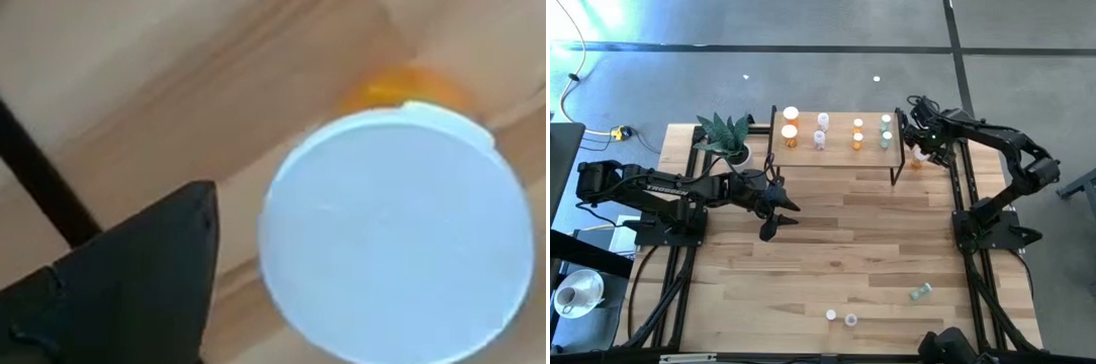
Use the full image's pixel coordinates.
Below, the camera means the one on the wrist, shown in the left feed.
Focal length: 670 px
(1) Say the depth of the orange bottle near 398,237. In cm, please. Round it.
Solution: 11 cm.
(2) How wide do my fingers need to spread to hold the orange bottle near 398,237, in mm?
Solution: 45 mm.
